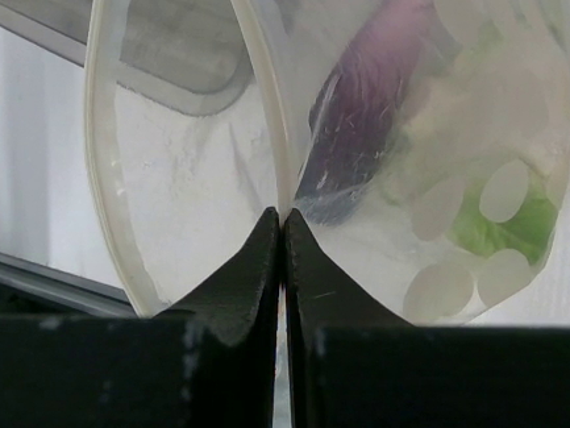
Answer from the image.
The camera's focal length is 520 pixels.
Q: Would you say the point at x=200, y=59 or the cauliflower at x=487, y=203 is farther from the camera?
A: the point at x=200, y=59
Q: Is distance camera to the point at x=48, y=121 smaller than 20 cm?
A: no
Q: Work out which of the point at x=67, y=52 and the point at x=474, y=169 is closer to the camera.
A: the point at x=474, y=169
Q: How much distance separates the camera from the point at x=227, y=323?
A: approximately 7.7 cm
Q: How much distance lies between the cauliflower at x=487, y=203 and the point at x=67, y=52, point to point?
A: approximately 32.9 cm
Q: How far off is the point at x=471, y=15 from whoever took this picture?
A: approximately 33.0 cm
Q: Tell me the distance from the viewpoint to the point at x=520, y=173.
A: approximately 32.4 cm
